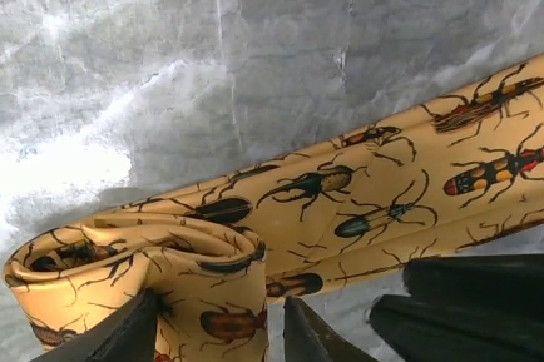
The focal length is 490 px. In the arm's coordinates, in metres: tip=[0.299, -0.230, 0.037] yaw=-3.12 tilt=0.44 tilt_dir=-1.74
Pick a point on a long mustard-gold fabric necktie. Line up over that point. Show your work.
Long mustard-gold fabric necktie: pixel (529, 147)
Going straight down, the gripper lands at: (219, 305)
Error right in the image ~ 0.093 m
Error up in the image ~ 0.045 m
Image right, in the arm's axes = (cos(yaw), sin(yaw)) = (cos(-3.12), sin(-3.12)) = (-1.000, -0.022)
Image up, in the arm's axes = (-sin(yaw), cos(yaw)) = (0.022, -1.000)
Move = error right * image right + error up * image up = 0.093 * (-1.000, -0.022) + 0.045 * (0.022, -1.000) = (-0.092, -0.047) m
Goal = tip + move = (0.299, -0.230) + (-0.092, -0.047) = (0.207, -0.277) m
Distance to move = sqrt((-0.092)**2 + (-0.047)**2) = 0.103 m
Lined up to begin with (within 0.02 m)? 0.103 >= 0.02, so no
